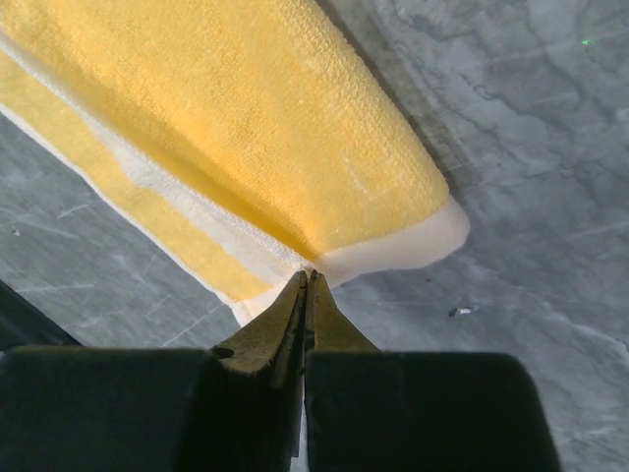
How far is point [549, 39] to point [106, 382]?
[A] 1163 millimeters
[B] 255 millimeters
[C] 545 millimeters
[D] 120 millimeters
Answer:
[D]
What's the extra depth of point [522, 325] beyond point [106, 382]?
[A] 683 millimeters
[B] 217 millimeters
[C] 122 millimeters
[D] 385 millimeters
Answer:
[C]
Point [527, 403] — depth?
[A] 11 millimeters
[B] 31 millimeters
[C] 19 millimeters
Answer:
[B]
